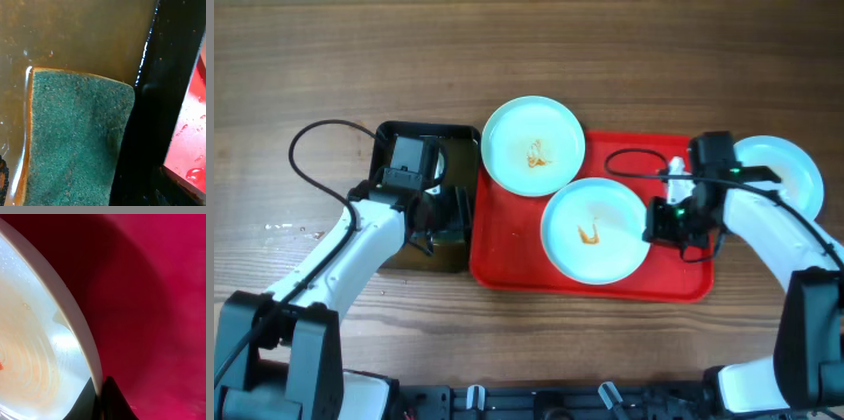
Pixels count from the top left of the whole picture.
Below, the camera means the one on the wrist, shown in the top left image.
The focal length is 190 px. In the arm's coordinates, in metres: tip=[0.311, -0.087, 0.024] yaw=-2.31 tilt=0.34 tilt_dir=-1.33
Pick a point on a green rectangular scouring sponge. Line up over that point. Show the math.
Green rectangular scouring sponge: at (77, 137)
Going straight down, the gripper lands at: (69, 155)
Offset right in the image ≈ 0.004 m
Offset up in the image ≈ 0.010 m
Image right, in the arm's axes = (cos(yaw), sin(yaw)) = (cos(-2.31), sin(-2.31)) = (-0.674, -0.739)
Image up, in the arm's axes = (-sin(yaw), cos(yaw)) = (0.739, -0.674)
Move = offset right · image right + offset up · image up = 0.004 · (-0.674, -0.739) + 0.010 · (0.739, -0.674) = (0.005, -0.010) m
Target = tip + move = (0.311, -0.087) + (0.005, -0.010) = (0.316, -0.097) m
Distance to move = √(0.005² + (-0.010)²) = 0.011 m
Lined up already (within 0.02 m)? 0.011 < 0.02, so yes
